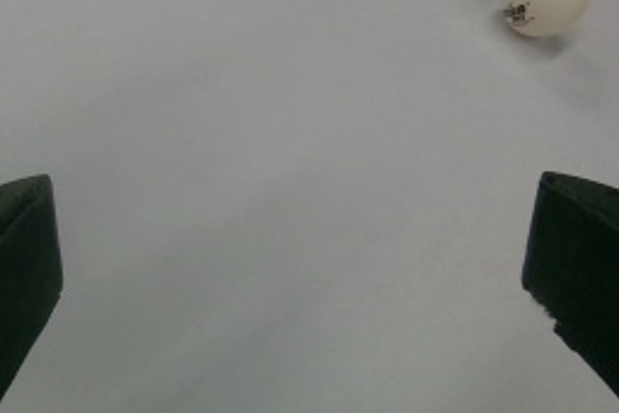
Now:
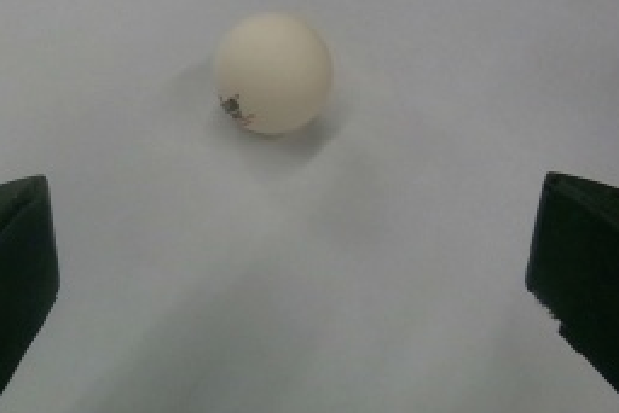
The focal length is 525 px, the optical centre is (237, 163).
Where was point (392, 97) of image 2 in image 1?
[610, 33]
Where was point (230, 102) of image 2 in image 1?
[519, 8]
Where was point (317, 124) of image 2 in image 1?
[559, 37]
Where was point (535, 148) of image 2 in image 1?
out of view
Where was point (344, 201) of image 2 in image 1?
[576, 86]
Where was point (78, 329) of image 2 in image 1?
[424, 115]
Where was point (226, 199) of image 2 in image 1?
[501, 69]
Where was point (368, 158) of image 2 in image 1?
[592, 65]
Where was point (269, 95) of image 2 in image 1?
[549, 6]
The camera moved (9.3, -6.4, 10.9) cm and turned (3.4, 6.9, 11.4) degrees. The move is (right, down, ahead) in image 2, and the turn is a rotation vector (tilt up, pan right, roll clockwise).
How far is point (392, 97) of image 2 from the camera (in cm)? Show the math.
In image 1: (610, 33)
Lens distortion: small
With the camera's turn undone = (610, 33) rotated by (-3.4, -6.9, -11.4) degrees = (491, 14)
Parallax in x = 491 − 392 = 99 px
Pixels from centre = 491 − 237 = 254 px
Depth = (focal length × move right − pixels from centre × move ahead) / parallax = (525 × 9.3 − 254 × 10.9) / 99 = (4882.5 − 2768.6) / 99 = 2113.9 / 99 = 21.4 cm
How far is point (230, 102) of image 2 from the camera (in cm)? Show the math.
In image 1: (519, 8)
Lens distortion: small
With the camera's turn undone = (519, 8) rotated by (-3.4, -6.9, -11.4) degrees = (408, 5)
Parallax in x = 408 − 230 = 178 px
Pixels from centre = 408 − 237 = 171 px
Depth = (focal length × move right − pixels from centre × move ahead) / parallax = (525 × 9.3 − 171 × 10.9) / 178 = (4882.5 − 1863.9) / 178 = 3018.6 / 178 = 17.0 cm
